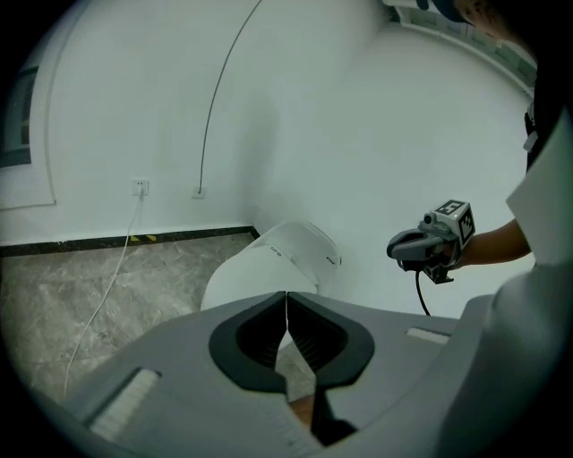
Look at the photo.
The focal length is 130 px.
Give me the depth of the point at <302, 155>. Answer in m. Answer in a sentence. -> The point at <302, 155> is at a depth of 0.955 metres.
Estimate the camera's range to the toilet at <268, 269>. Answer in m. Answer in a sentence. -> Measured from the camera, the toilet at <268, 269> is 0.543 metres away.
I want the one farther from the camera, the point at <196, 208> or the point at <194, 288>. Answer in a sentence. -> Checking the point at <196, 208> against the point at <194, 288>, the farther from the camera turns out to be the point at <196, 208>.
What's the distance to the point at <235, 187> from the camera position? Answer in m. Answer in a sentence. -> The distance from the camera to the point at <235, 187> is 0.927 metres.
